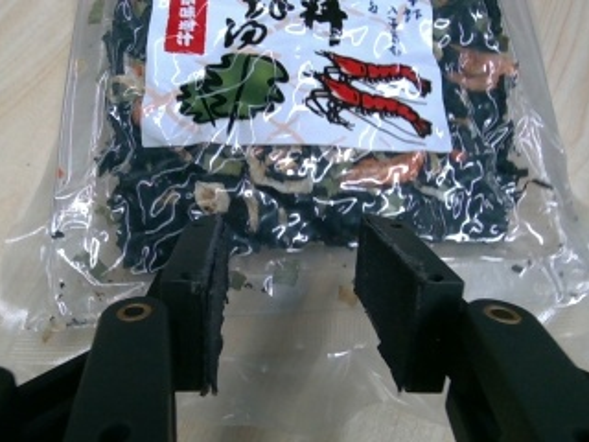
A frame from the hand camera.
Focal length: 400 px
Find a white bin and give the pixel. I don't see any white bin in this image.
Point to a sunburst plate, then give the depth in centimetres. I can't spot any sunburst plate.
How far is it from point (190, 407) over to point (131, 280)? 4.2 cm
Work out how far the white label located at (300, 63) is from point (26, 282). 11.6 cm
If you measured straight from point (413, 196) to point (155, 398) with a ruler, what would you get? 10.3 cm
